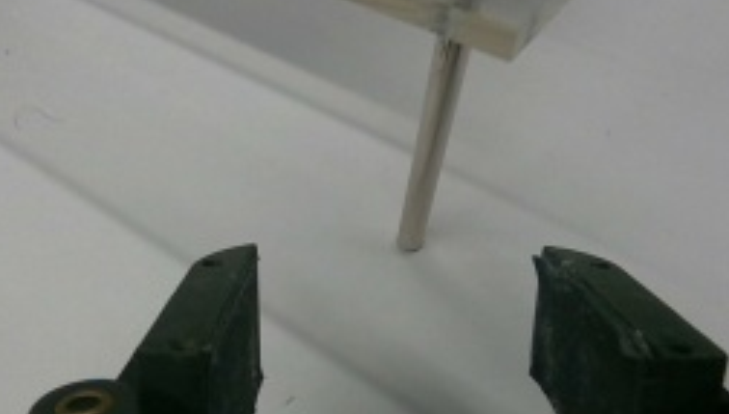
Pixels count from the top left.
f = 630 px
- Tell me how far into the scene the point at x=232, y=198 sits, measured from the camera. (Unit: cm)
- About 15.7 centimetres.
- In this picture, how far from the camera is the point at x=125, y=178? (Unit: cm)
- The depth is 16.4 centimetres.
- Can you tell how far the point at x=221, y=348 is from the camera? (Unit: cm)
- About 6.9 centimetres from the camera.
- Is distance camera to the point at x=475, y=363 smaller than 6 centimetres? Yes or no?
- No.
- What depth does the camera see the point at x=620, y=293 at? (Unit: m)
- The camera is 0.078 metres from the point at x=620, y=293.
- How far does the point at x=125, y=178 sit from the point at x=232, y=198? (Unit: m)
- 0.031 metres or so.
